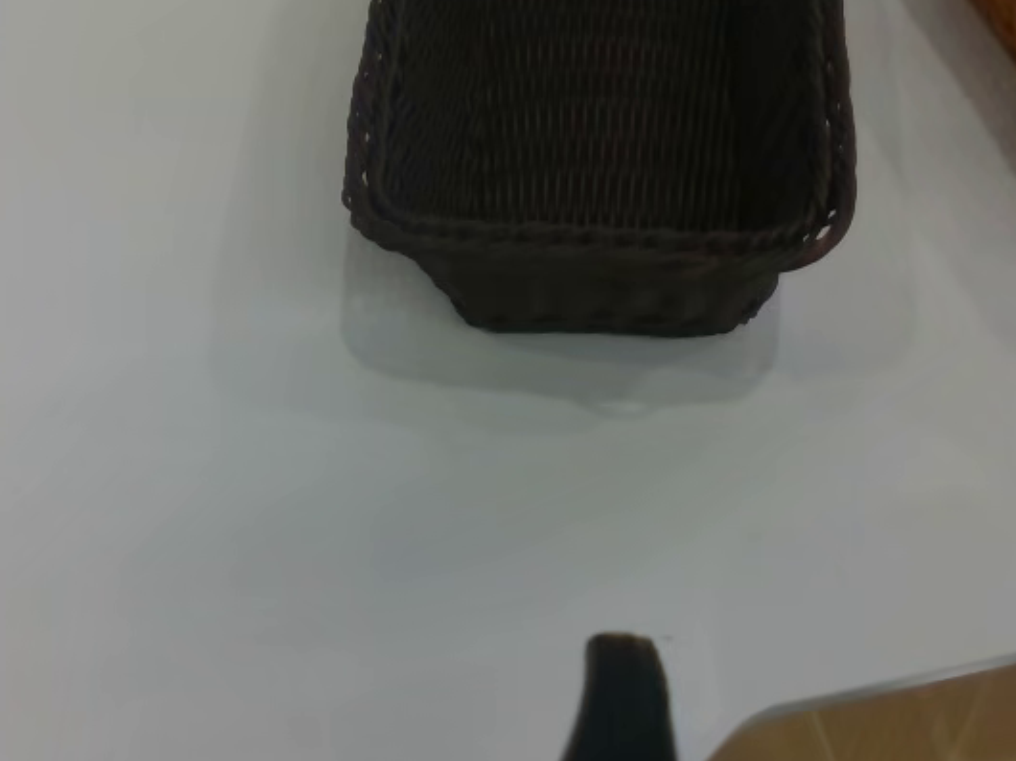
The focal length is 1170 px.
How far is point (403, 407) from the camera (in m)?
0.536
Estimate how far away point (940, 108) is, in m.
0.619
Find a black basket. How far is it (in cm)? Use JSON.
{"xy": [602, 150], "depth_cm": 59.4}
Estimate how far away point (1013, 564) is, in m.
0.506
